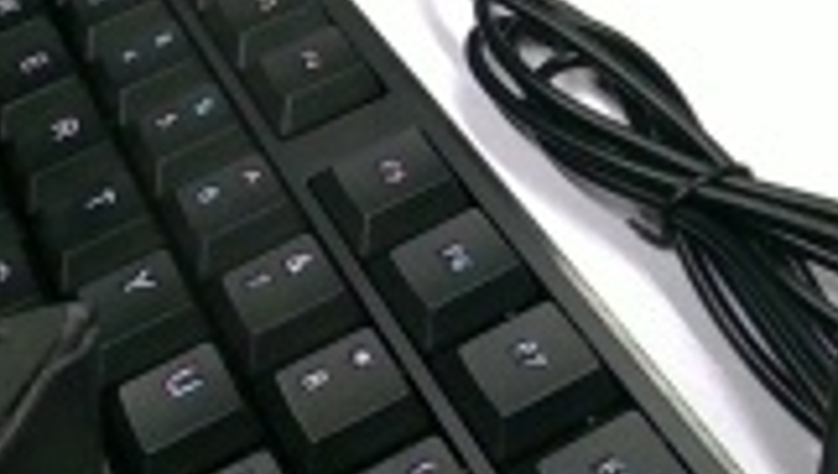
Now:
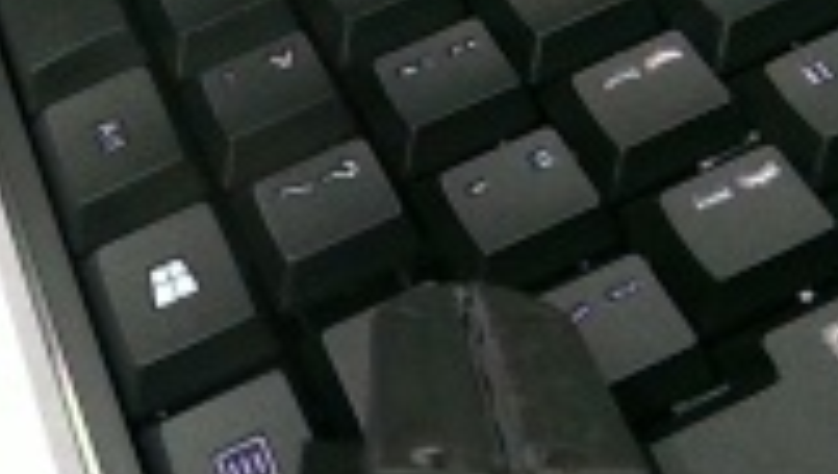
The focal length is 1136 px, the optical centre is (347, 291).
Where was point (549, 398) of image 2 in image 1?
on the gripper
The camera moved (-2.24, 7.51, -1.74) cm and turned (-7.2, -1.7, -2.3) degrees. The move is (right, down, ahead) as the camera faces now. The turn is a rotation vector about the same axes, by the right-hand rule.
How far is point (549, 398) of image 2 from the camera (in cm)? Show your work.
Match in image 1: it moves with the camera, so can't triangulate
Estimated depth ≈ 7.7 cm
